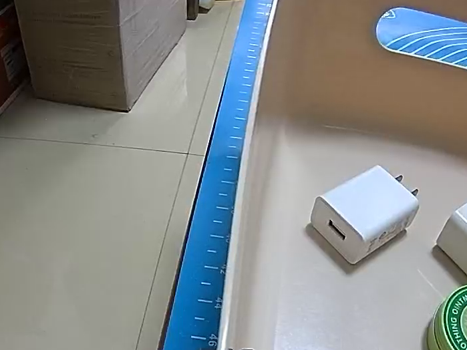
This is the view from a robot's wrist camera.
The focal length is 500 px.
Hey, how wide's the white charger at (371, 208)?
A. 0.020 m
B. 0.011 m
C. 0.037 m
C
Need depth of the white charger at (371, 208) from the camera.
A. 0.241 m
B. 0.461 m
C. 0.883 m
A
